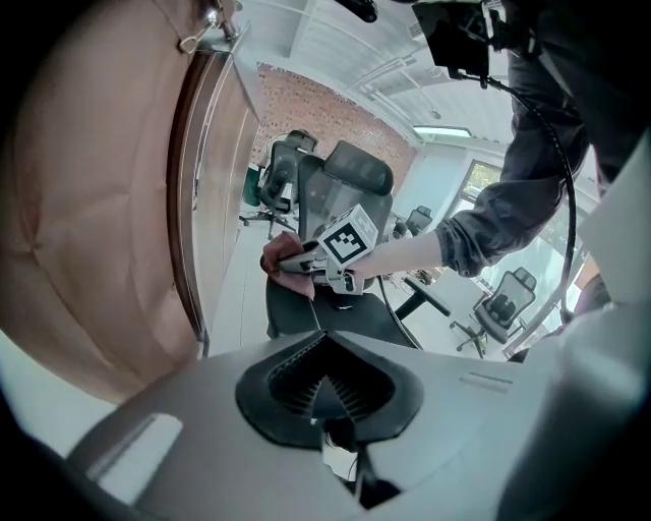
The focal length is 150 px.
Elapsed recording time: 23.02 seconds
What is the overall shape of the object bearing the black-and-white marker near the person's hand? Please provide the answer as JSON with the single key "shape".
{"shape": "cube"}
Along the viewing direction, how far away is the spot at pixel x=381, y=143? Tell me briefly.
Approximately 273.1 centimetres.
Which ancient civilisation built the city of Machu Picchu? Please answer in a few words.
The Inca civilisation
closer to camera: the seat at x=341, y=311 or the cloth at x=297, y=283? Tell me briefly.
That's the cloth.
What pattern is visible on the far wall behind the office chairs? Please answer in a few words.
A brickwork pattern
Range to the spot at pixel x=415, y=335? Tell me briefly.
The depth is 120.9 centimetres.
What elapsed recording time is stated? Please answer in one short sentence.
The stated elapsed recording time is 23.02 seconds.
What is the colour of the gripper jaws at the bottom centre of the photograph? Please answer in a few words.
Black
